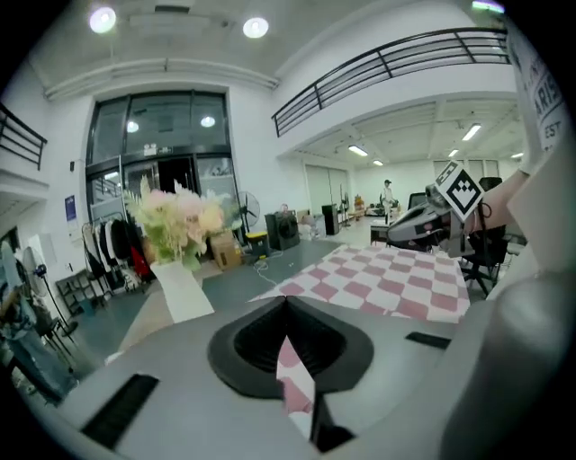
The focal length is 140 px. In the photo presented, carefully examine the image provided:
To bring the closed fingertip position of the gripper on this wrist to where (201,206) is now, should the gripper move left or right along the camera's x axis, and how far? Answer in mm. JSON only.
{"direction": "left", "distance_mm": 139}

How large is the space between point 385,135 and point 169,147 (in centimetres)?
523.5

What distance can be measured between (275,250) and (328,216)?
6.916 ft

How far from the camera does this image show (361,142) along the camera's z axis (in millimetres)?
3227

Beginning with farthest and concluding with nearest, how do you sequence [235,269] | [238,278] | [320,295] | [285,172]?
[285,172], [235,269], [238,278], [320,295]

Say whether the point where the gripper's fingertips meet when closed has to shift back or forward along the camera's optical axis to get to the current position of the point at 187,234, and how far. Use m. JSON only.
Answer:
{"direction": "forward", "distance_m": 0.063}

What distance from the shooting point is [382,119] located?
6.197 ft

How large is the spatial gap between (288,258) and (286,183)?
90.43 inches

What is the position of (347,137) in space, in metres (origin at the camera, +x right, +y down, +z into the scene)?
(1.633, -2.396, 2.905)

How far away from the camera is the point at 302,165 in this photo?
4258 millimetres

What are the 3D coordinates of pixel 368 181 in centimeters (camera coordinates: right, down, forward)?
(393.3, -232.8, 554.4)

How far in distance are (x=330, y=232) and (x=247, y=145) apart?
345.6 cm

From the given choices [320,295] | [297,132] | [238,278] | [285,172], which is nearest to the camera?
[320,295]

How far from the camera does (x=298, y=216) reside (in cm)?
421.5

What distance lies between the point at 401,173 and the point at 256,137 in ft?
18.820

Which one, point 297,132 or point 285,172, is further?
point 285,172

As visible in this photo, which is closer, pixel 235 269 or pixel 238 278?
pixel 238 278

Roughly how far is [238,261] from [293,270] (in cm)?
114.1

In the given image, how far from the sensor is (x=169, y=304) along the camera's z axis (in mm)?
191

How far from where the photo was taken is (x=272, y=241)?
326.1cm

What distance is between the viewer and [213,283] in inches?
78.45

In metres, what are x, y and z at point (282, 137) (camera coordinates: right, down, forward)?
(-0.060, -2.551, 3.294)

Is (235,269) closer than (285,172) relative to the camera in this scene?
Yes

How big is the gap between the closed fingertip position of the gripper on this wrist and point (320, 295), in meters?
0.347

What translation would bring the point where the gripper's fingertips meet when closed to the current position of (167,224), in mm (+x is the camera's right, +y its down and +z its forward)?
(-167, -62, 42)

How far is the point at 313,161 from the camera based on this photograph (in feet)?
14.807

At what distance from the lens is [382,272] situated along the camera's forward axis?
42.7 cm
